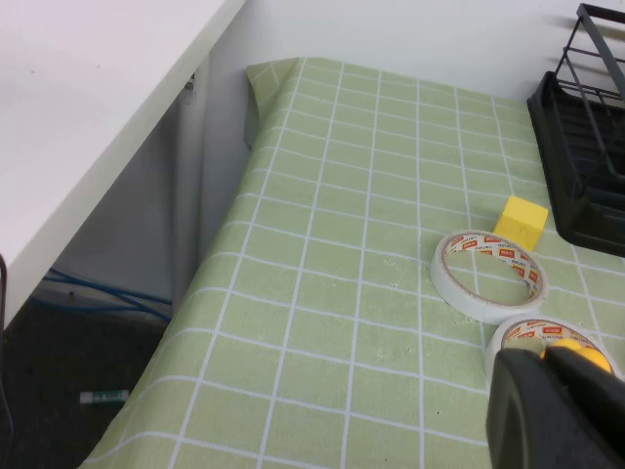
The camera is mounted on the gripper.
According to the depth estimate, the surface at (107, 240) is 111 cm from the camera.
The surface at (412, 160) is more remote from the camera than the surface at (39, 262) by 27 cm.
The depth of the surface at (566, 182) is 59 cm.
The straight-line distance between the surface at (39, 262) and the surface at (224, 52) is 55 cm.
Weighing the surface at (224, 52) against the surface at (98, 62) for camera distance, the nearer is the surface at (98, 62).
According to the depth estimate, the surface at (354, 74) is 75 cm from the camera.
